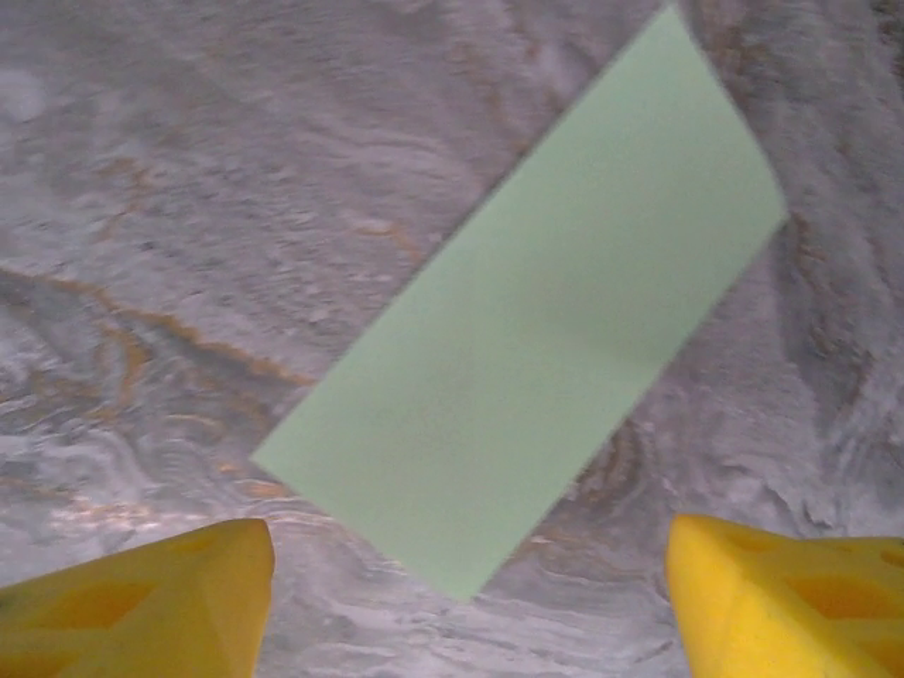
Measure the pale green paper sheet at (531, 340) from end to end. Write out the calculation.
True span: about 20.2 cm
Edges: (356, 532), (738, 117)
Span in pixels = sqrt((738 - 356)^2 + (532 - 117)^2) = 564 px
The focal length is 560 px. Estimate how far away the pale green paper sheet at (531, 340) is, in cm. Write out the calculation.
Distance from the camera = focal length * true span / span in pixels = 560 * 20.2 / 564 = 20.1 cm
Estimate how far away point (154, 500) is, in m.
0.153
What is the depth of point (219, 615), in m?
0.075
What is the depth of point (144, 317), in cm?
14.0
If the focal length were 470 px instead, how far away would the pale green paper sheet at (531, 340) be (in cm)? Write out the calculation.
Distance from the camera = focal length * true span / span in pixels = 470 * 20.2 / 564 = 16.8 cm
